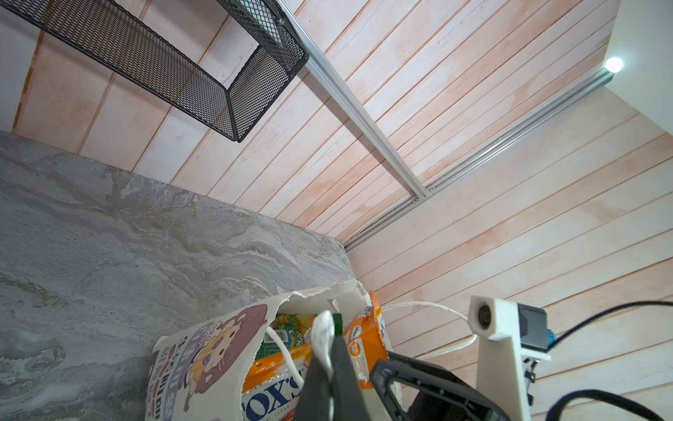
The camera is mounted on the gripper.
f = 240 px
[INFO] the point at (435, 226) range from camera: 33.2 in
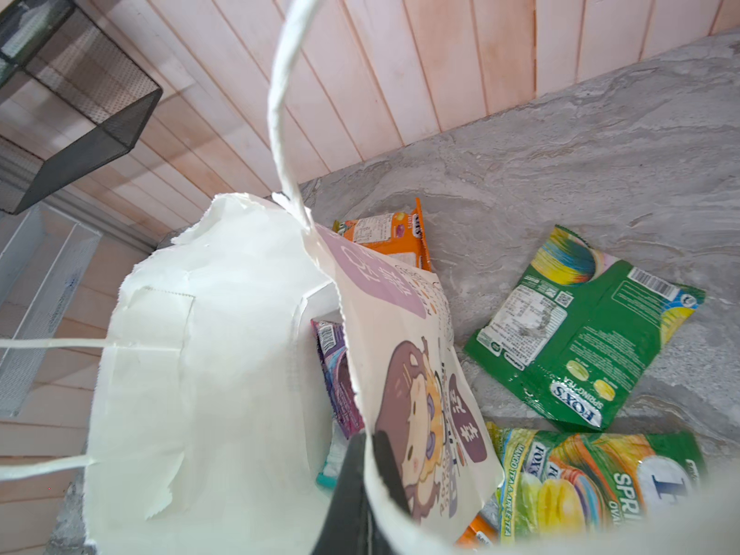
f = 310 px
[INFO] the point at (331, 85) range from camera: 18.2 in
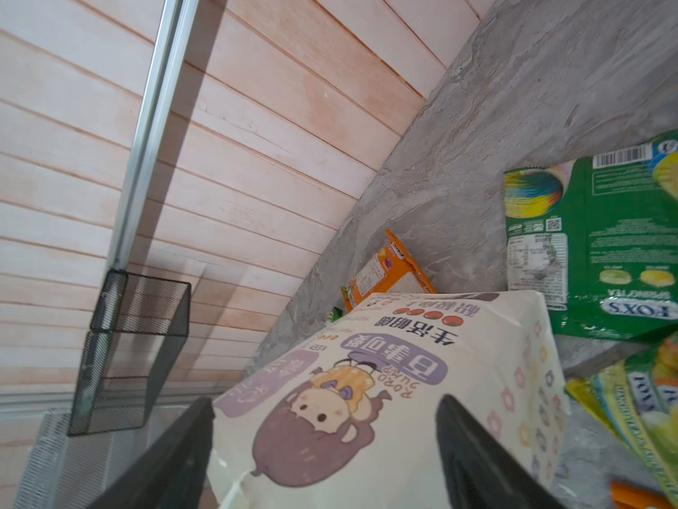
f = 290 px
[INFO] the point at (311, 225) range from camera: 23.6 in
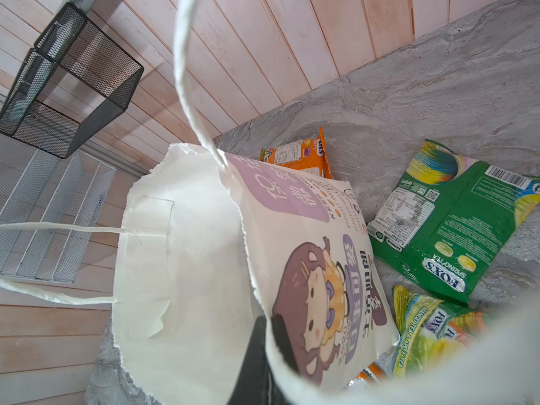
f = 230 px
[INFO] the point at (45, 279) range from camera: 22.8 in
